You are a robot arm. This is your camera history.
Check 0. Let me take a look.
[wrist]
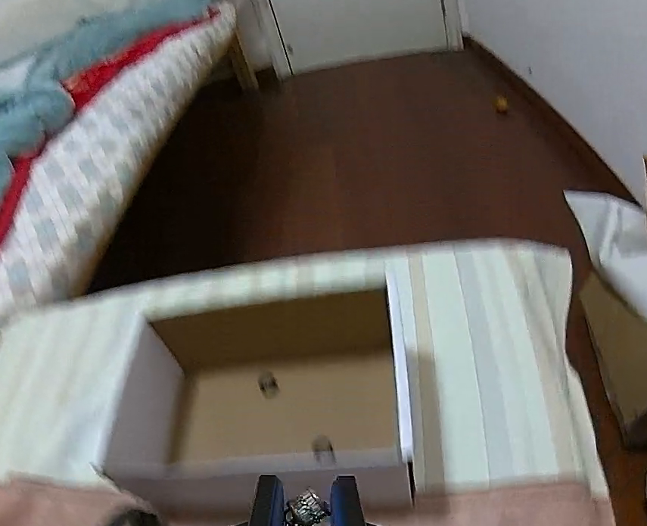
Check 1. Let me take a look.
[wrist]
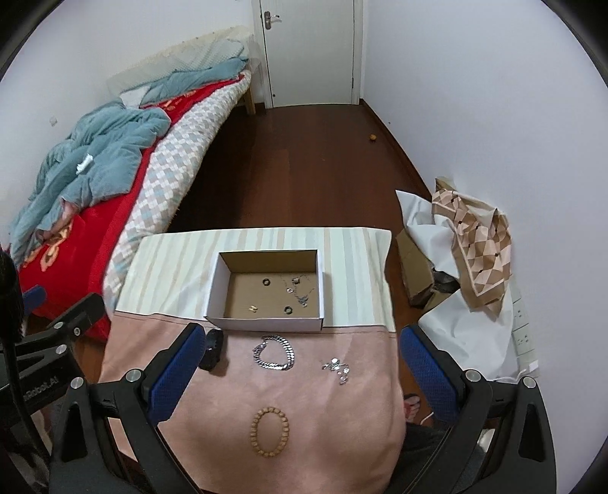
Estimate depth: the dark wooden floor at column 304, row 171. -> 1.3m
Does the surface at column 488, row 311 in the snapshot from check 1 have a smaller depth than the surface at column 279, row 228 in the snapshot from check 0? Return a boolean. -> true
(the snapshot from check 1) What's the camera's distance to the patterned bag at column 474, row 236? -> 0.6m
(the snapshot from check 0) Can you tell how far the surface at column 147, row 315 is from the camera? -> 0.3m
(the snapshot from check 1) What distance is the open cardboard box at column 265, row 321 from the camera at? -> 0.3m
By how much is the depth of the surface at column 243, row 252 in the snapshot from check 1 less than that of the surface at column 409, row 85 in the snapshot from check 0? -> 1.5m
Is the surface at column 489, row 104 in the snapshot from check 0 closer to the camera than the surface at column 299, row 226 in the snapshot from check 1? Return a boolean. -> false
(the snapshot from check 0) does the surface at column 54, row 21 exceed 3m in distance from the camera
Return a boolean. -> false
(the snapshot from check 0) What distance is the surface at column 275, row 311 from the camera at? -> 0.3m
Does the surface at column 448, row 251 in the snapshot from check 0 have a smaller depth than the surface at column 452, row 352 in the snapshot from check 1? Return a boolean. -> true
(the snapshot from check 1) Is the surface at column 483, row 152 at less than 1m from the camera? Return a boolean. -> true
